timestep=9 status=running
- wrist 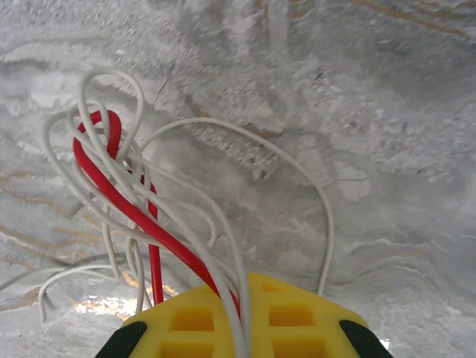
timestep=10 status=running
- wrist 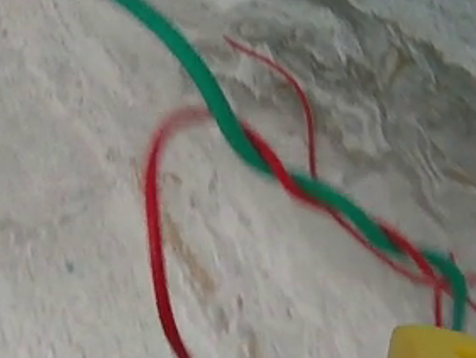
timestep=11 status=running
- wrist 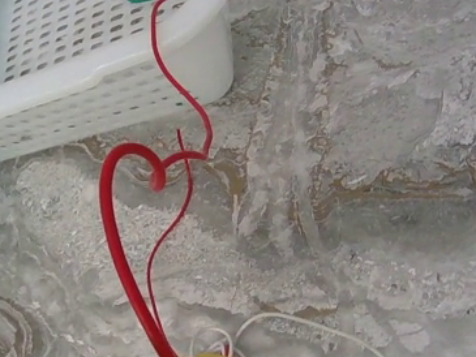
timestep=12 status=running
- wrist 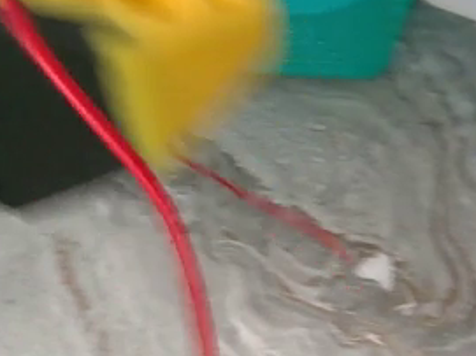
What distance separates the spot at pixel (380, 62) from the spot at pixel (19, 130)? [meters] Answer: 0.310
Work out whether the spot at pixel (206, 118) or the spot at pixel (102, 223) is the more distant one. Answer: spot at pixel (102, 223)
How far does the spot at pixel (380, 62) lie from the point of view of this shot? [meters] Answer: 0.407
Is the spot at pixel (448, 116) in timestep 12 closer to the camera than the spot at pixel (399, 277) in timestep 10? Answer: No.
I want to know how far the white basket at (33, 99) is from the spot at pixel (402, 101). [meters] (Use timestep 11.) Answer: 0.177
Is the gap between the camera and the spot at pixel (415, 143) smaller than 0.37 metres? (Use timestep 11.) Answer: Yes.
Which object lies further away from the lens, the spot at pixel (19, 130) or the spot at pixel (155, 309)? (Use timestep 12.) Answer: spot at pixel (155, 309)
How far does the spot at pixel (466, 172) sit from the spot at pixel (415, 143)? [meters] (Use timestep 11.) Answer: 0.026
